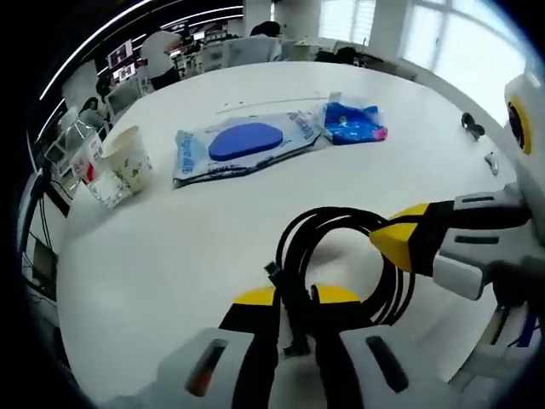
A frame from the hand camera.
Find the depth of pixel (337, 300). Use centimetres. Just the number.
8.0
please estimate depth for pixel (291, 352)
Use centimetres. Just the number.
11.2
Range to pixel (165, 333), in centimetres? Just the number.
10.8
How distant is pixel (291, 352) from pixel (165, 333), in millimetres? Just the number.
118
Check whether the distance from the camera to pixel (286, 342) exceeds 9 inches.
nope
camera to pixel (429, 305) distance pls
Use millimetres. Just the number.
130
